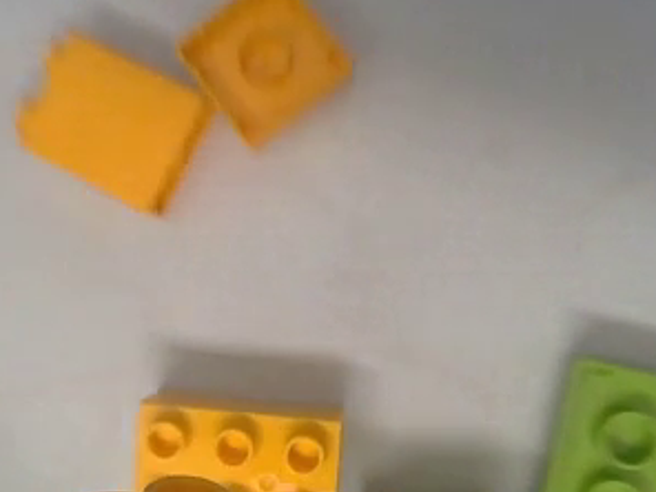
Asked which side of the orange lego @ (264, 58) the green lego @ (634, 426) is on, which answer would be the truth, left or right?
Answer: Right.
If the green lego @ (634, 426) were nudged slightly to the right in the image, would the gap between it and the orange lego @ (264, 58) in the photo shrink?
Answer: No.
